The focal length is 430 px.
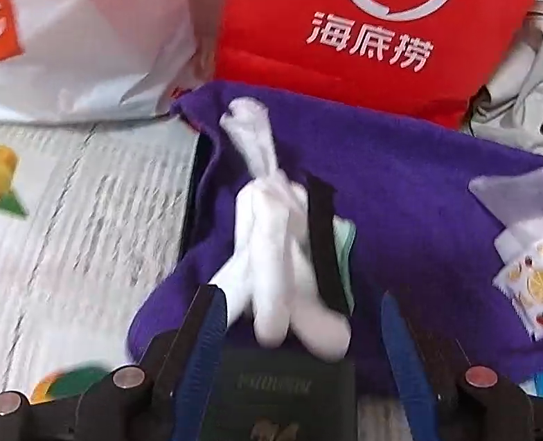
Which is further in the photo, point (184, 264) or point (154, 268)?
point (154, 268)

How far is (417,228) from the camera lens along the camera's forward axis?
0.31 m

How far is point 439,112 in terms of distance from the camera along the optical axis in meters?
0.34

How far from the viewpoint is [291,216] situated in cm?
22.8

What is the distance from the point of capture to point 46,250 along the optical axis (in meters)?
0.24

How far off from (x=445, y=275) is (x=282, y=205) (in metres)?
0.15

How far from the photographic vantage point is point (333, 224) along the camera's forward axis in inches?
10.62

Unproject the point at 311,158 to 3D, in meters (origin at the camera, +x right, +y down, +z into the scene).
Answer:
(0.031, -0.047, 0.324)

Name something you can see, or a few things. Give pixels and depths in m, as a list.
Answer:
- white glove (276,254): 0.199 m
- black strap (321,247): 0.239 m
- purple towel (415,205): 0.326 m

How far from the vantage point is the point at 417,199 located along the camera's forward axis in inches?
13.02

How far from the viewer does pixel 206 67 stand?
345mm

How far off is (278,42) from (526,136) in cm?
25.3

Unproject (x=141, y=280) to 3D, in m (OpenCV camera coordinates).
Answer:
(-0.078, 0.036, 0.247)

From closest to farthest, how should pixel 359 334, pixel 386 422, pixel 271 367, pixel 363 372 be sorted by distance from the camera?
pixel 271 367, pixel 363 372, pixel 386 422, pixel 359 334

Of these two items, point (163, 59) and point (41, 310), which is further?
point (163, 59)

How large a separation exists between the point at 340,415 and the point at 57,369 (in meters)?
0.15

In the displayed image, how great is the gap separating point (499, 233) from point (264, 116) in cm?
22.7

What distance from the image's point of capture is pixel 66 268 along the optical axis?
0.24 m
